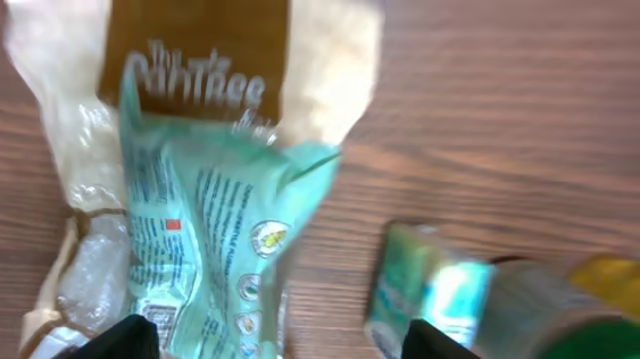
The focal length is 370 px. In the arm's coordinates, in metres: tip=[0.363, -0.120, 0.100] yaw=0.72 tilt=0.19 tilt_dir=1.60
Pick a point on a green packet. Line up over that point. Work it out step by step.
Green packet: at (214, 227)
Where the gripper would land: (264, 283)
Gap right in the image: about -0.015 m
Gap up in the image: about 0.019 m
Image right, in the arm's axes = (cos(yaw), sin(yaw)) = (cos(0.72), sin(0.72)) = (0.752, 0.659)
Image up, in the arm's axes = (-sin(yaw), cos(yaw)) = (-0.659, 0.752)
Move = gap right * image right + gap up * image up = -0.015 * (0.752, 0.659) + 0.019 * (-0.659, 0.752) = (-0.024, 0.004) m
Target = tip + move = (0.363, -0.120) + (-0.024, 0.004) = (0.339, -0.116) m
Distance to move = sqrt((-0.024)^2 + 0.004^2) = 0.024 m
Lined up before the move (within 0.02 m)? 0.024 >= 0.02, so no
